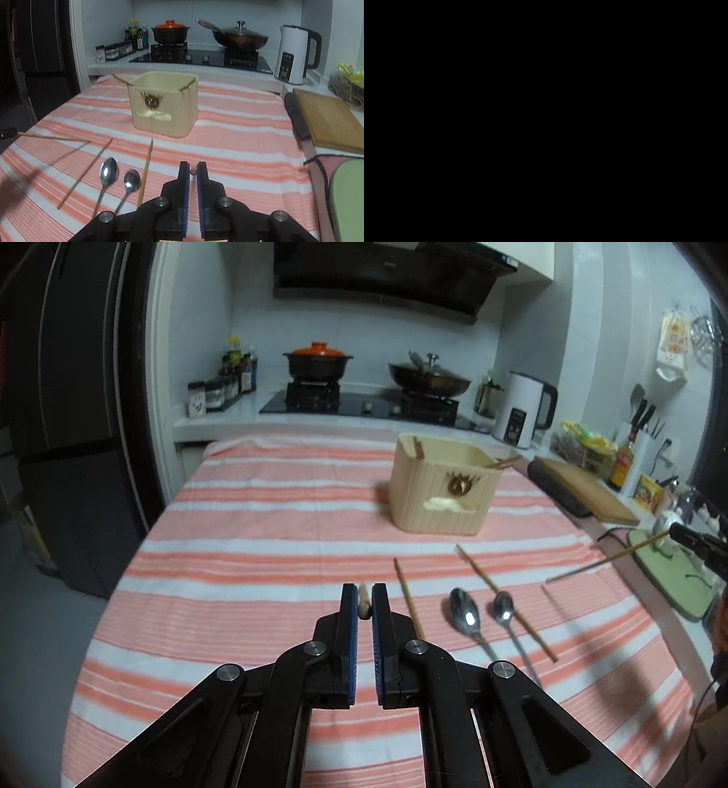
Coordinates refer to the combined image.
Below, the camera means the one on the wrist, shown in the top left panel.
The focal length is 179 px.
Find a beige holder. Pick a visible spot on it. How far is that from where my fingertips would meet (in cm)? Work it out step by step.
Where the fingertips would meet: at (193, 167), depth ≈ 12.9 cm
Beige holder: at (166, 104), depth ≈ 39.7 cm
Ahead = object depth − fingertip depth = 39.7 − 12.9 = 26.8 cm
Right of the fingertips ≈ -5.8 cm
Down from the fingertips ≈ -6.9 cm
Distance = √(ahead² + right² + down²) = √(26.8² + (-5.8)² + (-6.9)²) = 28.3 cm
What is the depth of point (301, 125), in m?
0.391
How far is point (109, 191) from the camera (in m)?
0.290
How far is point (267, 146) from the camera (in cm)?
39.3
